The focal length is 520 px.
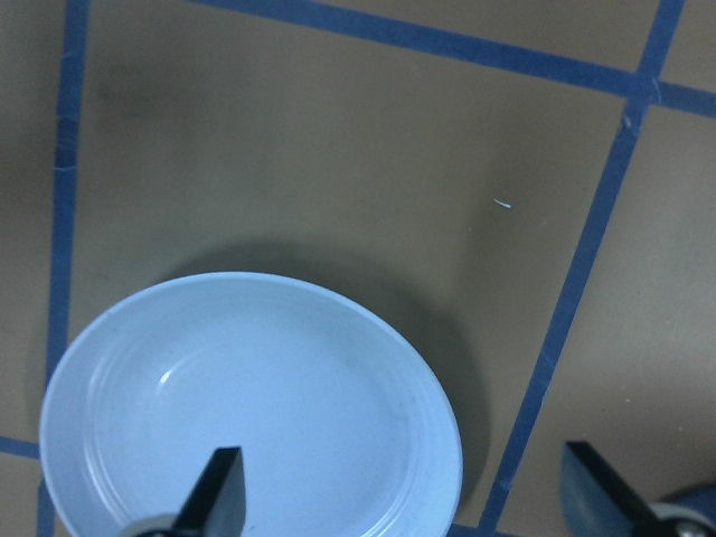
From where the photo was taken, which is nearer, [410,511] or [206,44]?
[206,44]

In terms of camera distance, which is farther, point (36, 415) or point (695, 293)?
point (36, 415)

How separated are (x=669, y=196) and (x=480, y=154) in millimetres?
85

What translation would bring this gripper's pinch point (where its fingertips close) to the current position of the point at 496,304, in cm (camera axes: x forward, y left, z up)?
(8.3, -5.2, 4.1)

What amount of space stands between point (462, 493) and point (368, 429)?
0.209ft

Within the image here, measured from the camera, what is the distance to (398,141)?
8.83 inches

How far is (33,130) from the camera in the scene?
228 mm

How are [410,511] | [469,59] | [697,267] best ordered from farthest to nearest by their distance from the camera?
[410,511]
[697,267]
[469,59]

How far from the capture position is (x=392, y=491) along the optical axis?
270mm

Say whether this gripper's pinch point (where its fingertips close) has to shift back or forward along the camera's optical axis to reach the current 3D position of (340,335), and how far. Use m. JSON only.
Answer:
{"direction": "forward", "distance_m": 0.079}

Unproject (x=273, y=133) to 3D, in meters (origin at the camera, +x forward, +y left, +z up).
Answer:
(0.225, 0.038, 0.058)

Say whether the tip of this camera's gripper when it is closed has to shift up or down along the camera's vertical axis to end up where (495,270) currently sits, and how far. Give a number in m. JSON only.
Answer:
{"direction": "up", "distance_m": 0.057}

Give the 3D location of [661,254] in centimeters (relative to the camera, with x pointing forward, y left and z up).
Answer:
(23.4, -13.6, 0.6)

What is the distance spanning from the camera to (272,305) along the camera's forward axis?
0.774ft

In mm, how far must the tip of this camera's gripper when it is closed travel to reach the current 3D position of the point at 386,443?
108

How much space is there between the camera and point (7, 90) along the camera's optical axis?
0.22 metres

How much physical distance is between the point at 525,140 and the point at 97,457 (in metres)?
0.26

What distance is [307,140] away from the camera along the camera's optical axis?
0.23 metres

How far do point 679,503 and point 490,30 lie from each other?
0.828ft

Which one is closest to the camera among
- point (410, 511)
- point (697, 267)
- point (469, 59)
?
point (469, 59)

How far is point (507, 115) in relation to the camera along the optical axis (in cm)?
22.0

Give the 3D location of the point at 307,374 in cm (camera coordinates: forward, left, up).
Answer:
(25.3, 2.6, -5.1)

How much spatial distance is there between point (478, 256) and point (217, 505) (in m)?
0.16

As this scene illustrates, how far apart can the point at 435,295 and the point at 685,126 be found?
0.13 metres

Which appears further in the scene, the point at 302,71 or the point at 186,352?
the point at 186,352

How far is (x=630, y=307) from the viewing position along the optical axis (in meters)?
0.24

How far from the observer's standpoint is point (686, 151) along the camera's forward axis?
0.22m
